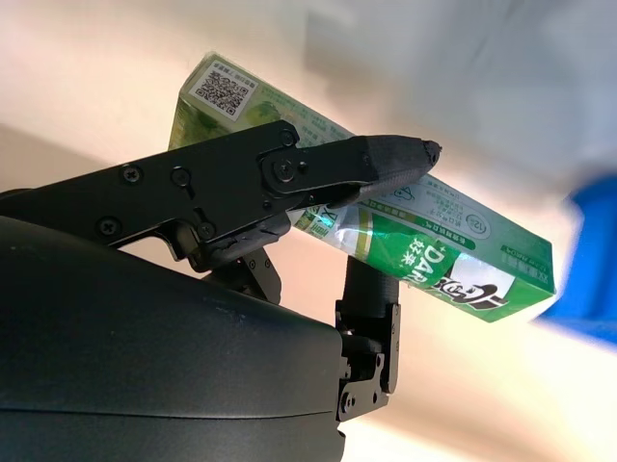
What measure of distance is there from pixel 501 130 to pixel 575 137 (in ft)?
0.095

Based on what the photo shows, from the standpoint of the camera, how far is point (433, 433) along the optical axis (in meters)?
0.601

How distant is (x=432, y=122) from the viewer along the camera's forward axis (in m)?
0.186

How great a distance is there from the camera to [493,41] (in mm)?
147

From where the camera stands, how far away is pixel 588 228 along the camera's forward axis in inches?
6.84

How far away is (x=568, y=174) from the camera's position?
0.179 m

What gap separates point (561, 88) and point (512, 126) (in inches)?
1.00

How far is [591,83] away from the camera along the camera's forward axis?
14.2 cm

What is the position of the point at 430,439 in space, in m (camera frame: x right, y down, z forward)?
(0.183, 0.334, 0.604)

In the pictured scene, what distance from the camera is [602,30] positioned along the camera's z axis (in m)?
0.129

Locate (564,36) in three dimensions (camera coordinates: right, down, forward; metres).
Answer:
(0.089, -0.071, 0.135)

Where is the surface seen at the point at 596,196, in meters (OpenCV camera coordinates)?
(0.130, -0.016, 0.174)

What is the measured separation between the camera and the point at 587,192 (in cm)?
18.0

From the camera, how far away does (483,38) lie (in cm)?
14.7
